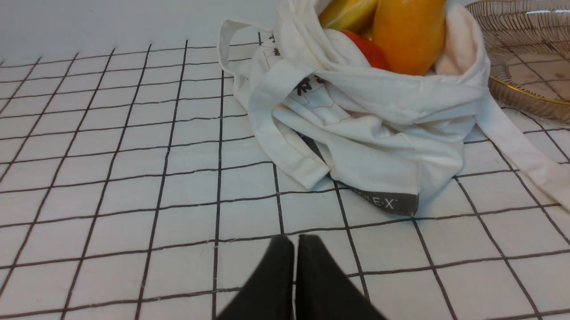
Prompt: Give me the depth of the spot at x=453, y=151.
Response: Estimated at 0.337 meters.

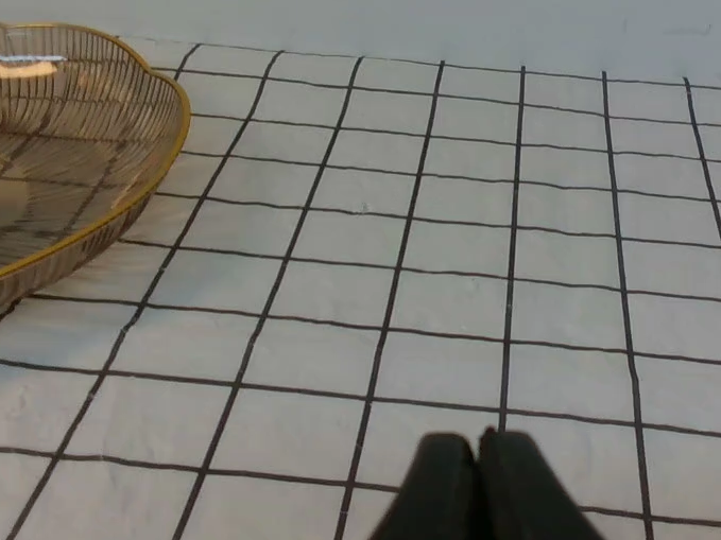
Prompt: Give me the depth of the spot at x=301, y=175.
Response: Estimated at 0.468 meters.

